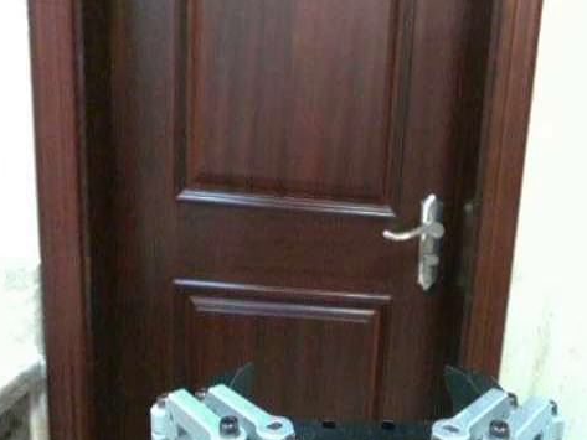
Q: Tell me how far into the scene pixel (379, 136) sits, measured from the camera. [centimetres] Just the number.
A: 76.9
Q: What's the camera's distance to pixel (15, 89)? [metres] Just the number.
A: 0.709
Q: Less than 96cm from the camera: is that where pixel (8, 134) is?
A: yes
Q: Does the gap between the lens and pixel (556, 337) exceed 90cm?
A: no
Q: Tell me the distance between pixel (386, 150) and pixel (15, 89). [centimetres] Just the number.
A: 64.2
